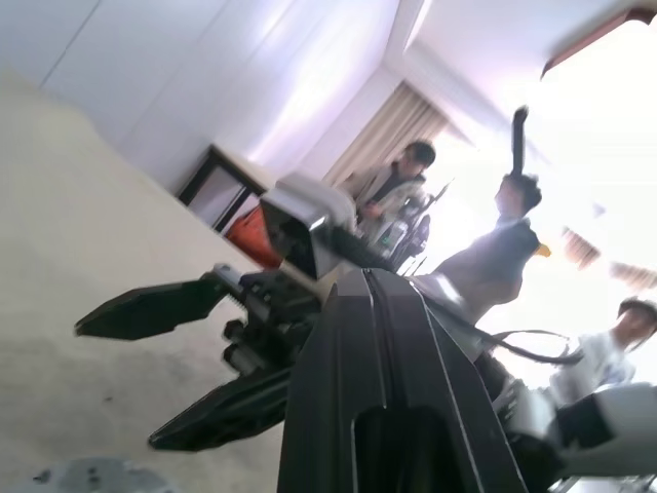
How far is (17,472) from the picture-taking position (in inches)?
5.92

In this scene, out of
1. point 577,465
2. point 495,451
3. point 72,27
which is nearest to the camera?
point 495,451

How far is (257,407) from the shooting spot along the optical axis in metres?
0.168

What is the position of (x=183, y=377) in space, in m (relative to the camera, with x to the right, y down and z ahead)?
(-0.097, 0.086, 0.265)

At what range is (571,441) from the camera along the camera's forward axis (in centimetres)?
29.9

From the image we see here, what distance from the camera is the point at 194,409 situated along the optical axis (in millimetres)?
163

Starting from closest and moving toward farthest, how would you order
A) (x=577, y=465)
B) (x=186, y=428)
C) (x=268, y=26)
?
1. (x=186, y=428)
2. (x=577, y=465)
3. (x=268, y=26)

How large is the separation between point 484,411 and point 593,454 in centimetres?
31.3

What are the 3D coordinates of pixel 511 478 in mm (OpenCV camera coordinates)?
(26, 33, 56)

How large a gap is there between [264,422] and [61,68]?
835 mm

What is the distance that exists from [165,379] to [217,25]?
0.983 meters

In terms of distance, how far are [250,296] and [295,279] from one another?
27 mm

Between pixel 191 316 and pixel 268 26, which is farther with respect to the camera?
pixel 268 26

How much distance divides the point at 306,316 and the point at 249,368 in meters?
0.041

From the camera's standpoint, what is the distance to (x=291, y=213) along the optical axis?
20.3 centimetres

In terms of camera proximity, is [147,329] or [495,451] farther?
[147,329]

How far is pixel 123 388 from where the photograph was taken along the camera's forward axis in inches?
8.62

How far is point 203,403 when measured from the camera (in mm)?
164

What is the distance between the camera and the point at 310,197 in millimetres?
209

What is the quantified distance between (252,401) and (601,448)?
10.88 inches

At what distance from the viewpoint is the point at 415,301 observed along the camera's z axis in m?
0.077

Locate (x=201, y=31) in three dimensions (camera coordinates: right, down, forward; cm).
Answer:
(-30.8, -52.6, 95.8)

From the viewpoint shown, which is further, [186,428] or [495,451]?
[186,428]
